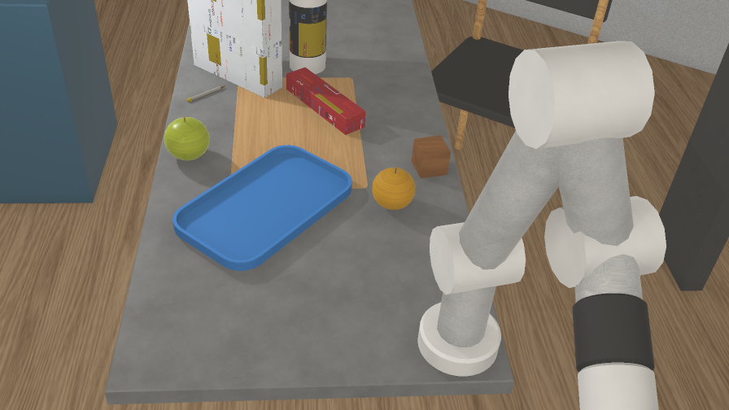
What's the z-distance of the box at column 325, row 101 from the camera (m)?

I'd say 1.42 m.

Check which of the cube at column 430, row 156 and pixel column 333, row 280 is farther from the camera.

The cube at column 430, row 156, I'd say.

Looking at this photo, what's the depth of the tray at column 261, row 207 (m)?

Around 1.23 m.

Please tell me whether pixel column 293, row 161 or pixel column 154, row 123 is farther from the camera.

Looks like pixel column 154, row 123.

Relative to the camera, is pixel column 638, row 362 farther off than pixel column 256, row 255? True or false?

false

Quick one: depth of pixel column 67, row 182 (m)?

Looks like 2.43 m.

